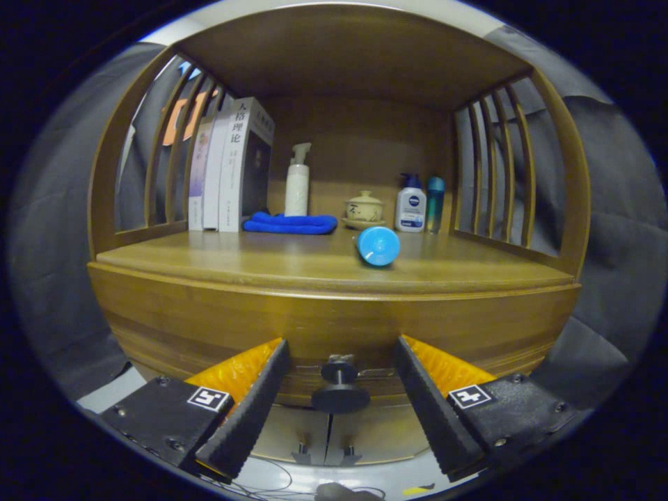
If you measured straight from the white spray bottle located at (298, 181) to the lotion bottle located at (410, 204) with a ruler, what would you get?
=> 22.9 cm
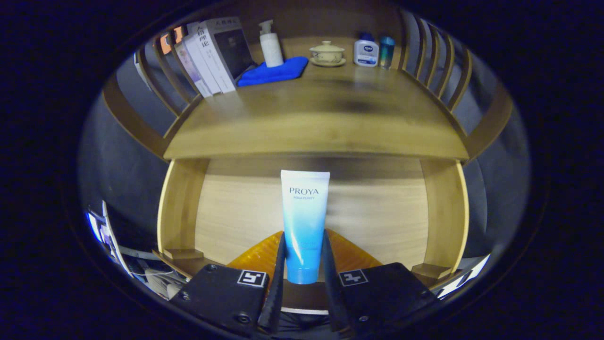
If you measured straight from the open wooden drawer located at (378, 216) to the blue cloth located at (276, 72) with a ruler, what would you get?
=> 38.9 cm
